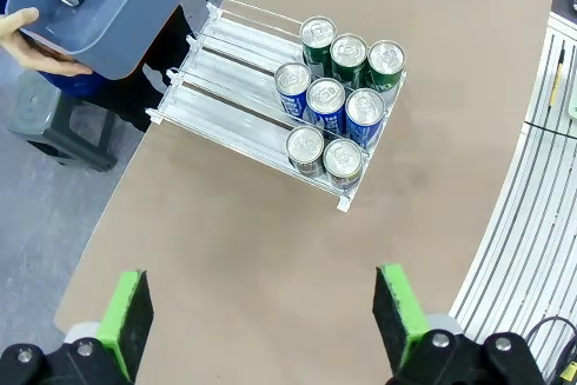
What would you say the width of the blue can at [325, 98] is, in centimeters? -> ~4.5 cm
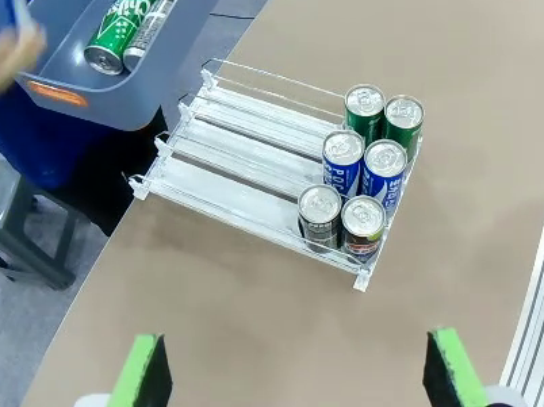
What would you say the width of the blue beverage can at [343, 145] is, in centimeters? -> ~4.4 cm
